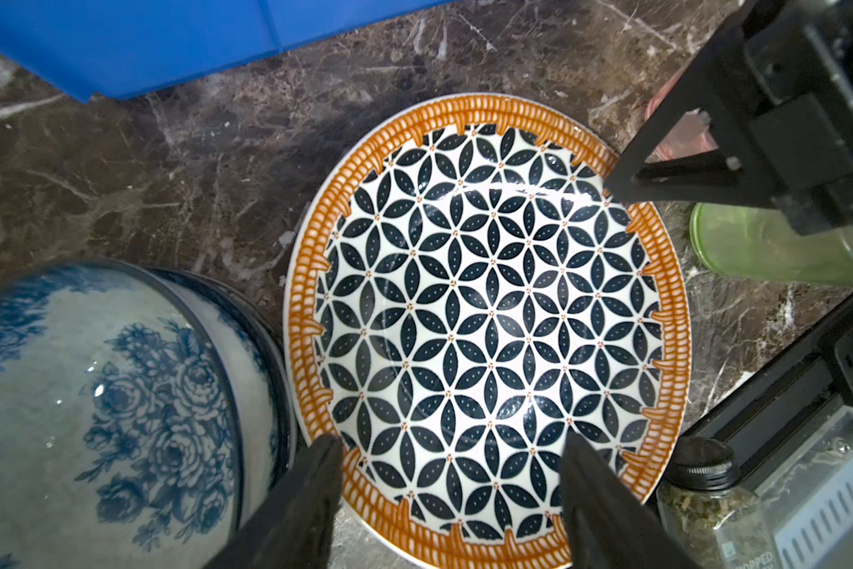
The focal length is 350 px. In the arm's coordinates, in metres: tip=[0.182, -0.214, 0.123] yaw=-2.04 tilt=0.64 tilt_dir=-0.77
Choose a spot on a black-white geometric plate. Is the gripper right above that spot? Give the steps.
Black-white geometric plate: at (488, 312)
Spot straight below the gripper: (406, 390)
Gap right in the picture ≈ 0.046 m
Gap up in the picture ≈ 0.038 m
Picture right, in the arm's axes = (cos(yaw), sin(yaw)) = (cos(-2.04), sin(-2.04)) = (-0.452, -0.892)
Picture up, in the arm's axes = (-sin(yaw), cos(yaw)) = (0.892, -0.452)
Move = gap right × picture right + gap up × picture up = 0.046 × (-0.452, -0.892) + 0.038 × (0.892, -0.452) = (0.013, -0.058) m
Target = tip + move = (0.182, -0.214) + (0.013, -0.058) = (0.195, -0.272) m
Distance to move = √(0.013² + (-0.058)²) = 0.059 m
Lined up (within 0.02 m)? 0.059 ≥ 0.02, so no
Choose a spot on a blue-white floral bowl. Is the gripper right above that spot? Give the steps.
Blue-white floral bowl: at (105, 405)
Spot straight below the gripper: (406, 390)
Gap right in the picture ≈ -0.123 m
Gap up in the picture ≈ 0.003 m
Picture right, in the arm's axes = (cos(yaw), sin(yaw)) = (cos(-2.04), sin(-2.04)) = (-0.452, -0.892)
Picture up, in the arm's axes = (-sin(yaw), cos(yaw)) = (0.892, -0.452)
Move = gap right × picture right + gap up × picture up = -0.123 × (-0.452, -0.892) + 0.003 × (0.892, -0.452) = (0.058, 0.108) m
Target = tip + move = (0.182, -0.214) + (0.058, 0.108) = (0.240, -0.106) m
Distance to move = √(0.058² + 0.108²) = 0.123 m
Lined up (within 0.02 m)? 0.123 ≥ 0.02, so no
